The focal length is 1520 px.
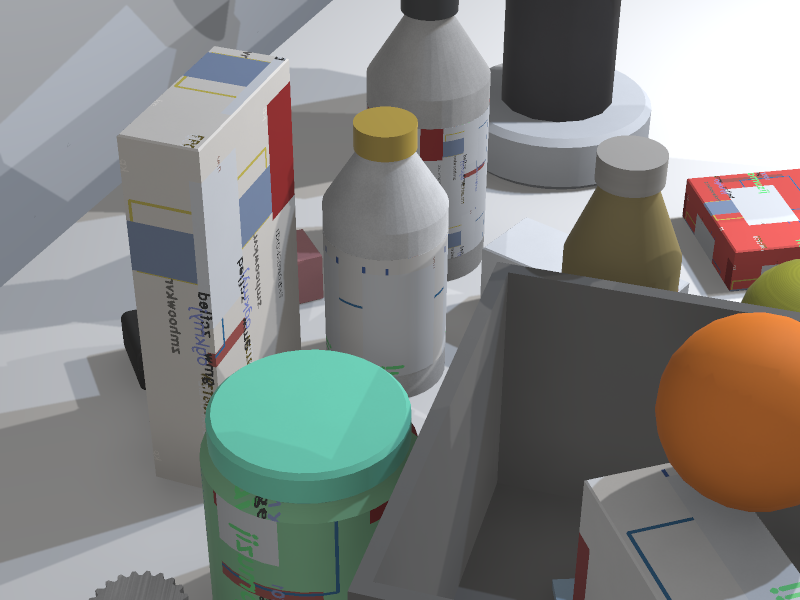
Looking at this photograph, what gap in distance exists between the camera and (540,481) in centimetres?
69.6

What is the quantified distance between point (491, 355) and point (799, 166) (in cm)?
39.8

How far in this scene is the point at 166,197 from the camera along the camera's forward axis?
0.615 meters

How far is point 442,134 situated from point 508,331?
17.1cm

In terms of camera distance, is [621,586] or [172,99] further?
[172,99]

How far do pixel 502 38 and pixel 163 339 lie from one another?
52.0 cm

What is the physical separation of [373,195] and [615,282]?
0.130 meters

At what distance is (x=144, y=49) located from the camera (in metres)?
1.210

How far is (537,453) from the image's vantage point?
0.687 meters

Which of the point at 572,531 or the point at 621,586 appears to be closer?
the point at 621,586

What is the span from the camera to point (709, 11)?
3.750 feet

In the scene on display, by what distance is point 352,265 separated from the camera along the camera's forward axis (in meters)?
0.717

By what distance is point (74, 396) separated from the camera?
2.493 ft

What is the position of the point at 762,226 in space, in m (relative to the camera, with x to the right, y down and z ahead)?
(0.201, -0.041, 0.843)

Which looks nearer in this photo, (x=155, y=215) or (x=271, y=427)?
(x=271, y=427)

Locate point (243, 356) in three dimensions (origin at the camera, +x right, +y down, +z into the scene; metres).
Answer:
(-0.070, 0.025, 0.684)

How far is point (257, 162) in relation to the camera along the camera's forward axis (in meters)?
0.655
